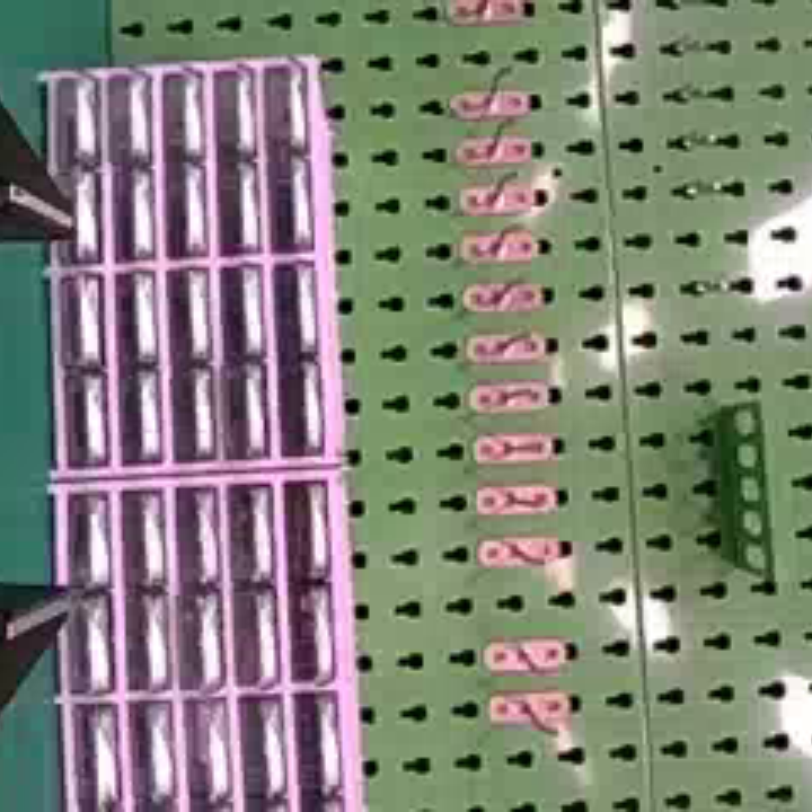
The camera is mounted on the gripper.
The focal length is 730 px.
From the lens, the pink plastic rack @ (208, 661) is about fifty-five centimetres away.
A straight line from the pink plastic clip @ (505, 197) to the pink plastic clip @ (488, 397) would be twenty centimetres long.
